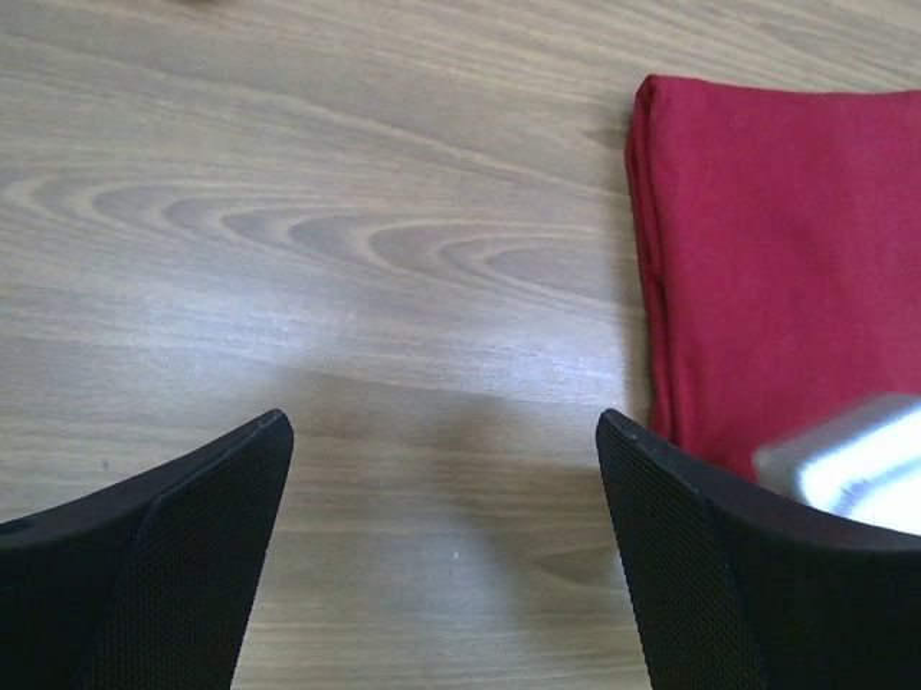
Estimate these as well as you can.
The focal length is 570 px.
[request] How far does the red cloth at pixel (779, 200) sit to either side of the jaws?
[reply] Right by 17.7cm.
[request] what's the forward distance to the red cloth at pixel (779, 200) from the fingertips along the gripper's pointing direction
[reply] 17.5cm.
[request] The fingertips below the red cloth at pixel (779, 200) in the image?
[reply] Yes.
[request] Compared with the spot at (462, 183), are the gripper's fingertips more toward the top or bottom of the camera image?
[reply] Bottom.
